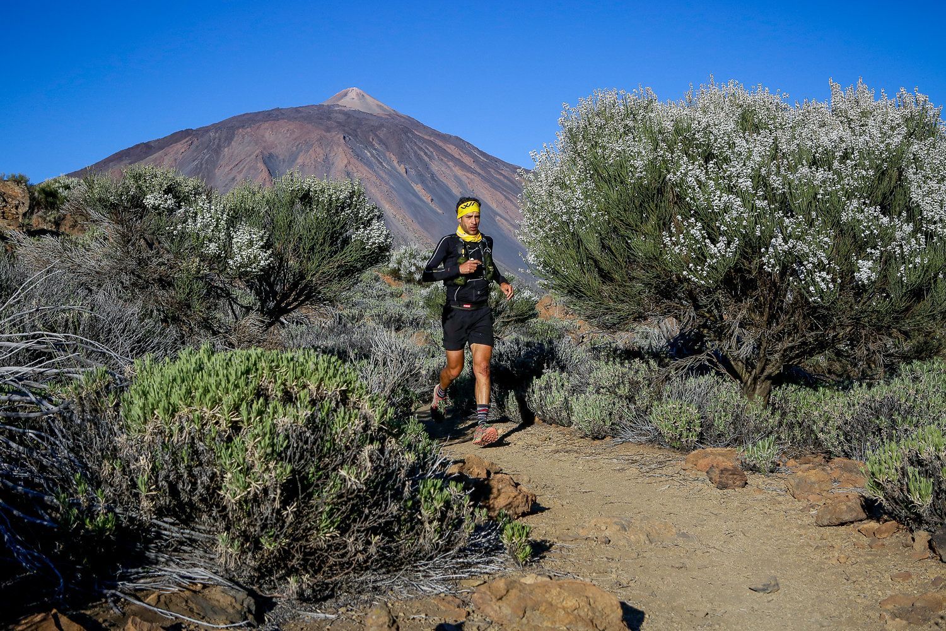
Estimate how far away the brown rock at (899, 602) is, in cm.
276.8
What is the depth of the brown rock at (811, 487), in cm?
426.2
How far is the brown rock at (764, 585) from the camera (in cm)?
303.9
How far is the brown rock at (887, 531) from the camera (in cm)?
344.3
